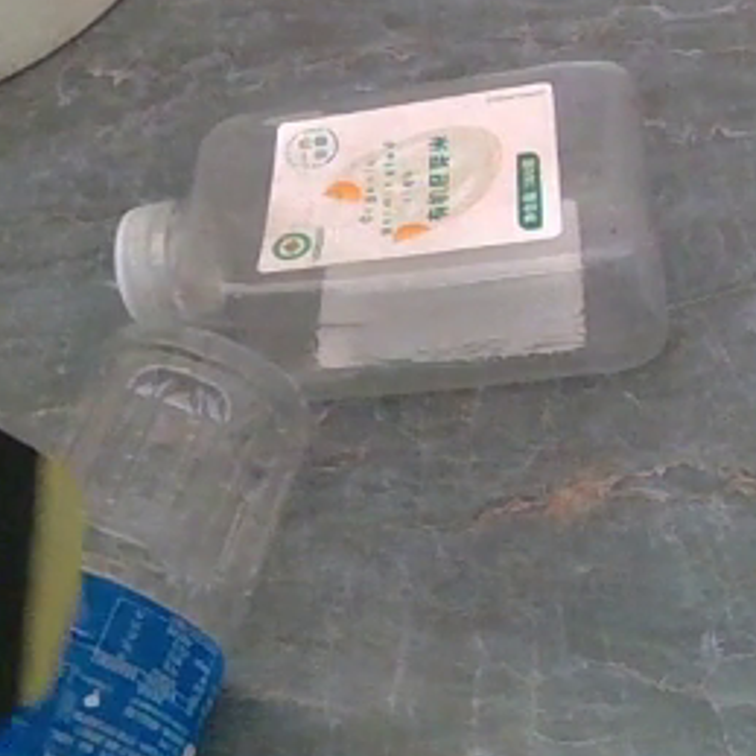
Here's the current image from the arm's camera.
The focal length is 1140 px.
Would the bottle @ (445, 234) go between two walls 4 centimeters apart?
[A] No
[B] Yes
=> [A]
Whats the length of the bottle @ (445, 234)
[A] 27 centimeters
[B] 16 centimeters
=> [B]
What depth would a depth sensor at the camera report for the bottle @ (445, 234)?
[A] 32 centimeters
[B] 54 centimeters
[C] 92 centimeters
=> [A]
